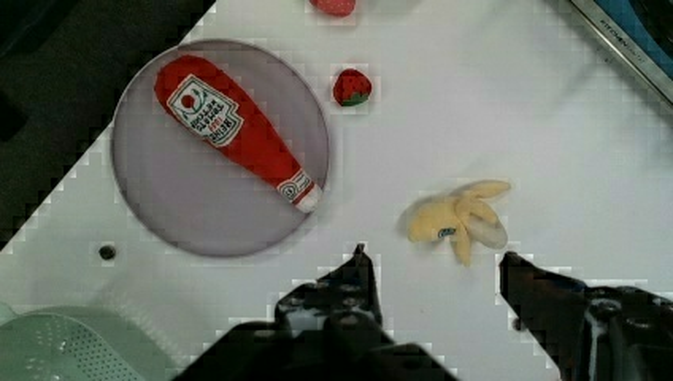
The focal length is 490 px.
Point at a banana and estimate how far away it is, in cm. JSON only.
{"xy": [456, 221], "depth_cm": 57.9}
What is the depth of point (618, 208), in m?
0.597
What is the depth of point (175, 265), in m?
0.579
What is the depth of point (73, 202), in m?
0.570
